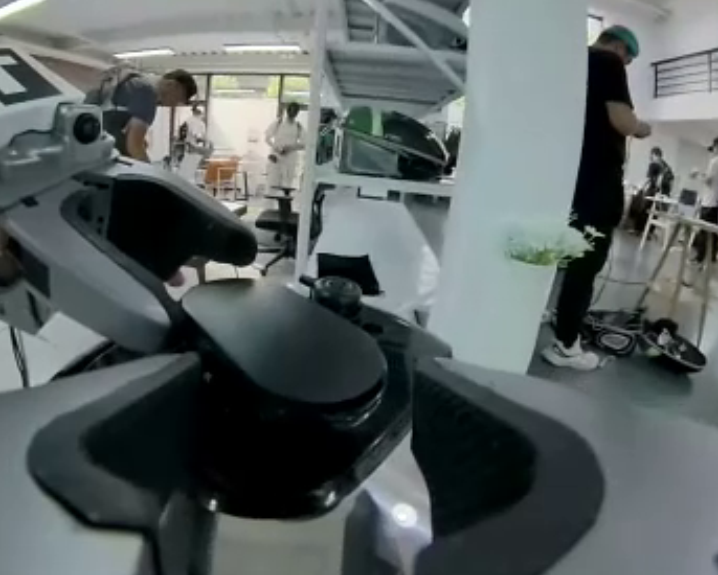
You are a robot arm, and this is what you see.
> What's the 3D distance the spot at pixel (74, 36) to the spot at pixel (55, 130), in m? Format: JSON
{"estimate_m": 6.242}
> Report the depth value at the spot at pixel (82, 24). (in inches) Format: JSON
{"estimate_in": 97.1}
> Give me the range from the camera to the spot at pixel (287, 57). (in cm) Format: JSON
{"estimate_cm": 408.0}
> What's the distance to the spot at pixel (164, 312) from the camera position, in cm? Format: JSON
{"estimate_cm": 10.2}
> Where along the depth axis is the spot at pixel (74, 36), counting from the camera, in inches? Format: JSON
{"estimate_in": 106.5}
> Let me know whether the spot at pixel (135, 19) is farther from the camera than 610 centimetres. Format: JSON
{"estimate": false}
